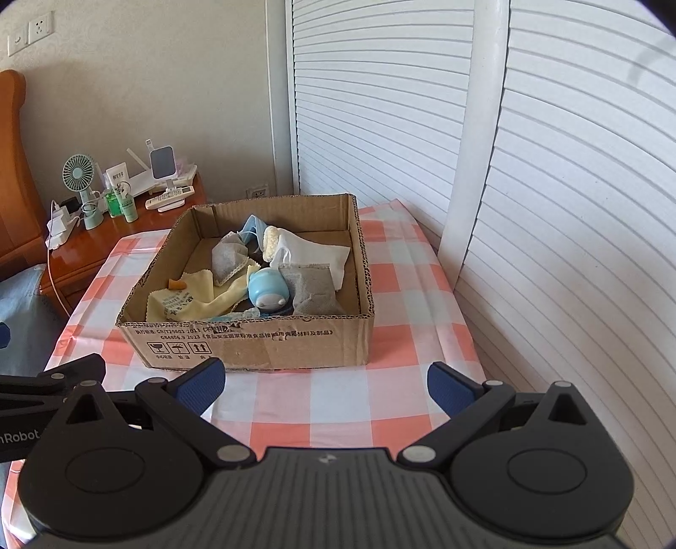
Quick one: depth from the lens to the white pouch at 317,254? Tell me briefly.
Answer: Close to 40.9 cm.
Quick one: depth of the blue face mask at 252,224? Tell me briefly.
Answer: Close to 43.8 cm.
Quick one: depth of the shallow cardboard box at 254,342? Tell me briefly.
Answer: Close to 27.5 cm.
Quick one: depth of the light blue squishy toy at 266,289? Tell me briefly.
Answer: Close to 32.3 cm.
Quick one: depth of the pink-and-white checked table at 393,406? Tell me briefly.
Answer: Close to 27.9 cm.
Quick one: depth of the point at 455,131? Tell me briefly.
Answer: Close to 38.5 cm.
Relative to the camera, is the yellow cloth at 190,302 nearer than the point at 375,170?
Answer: yes
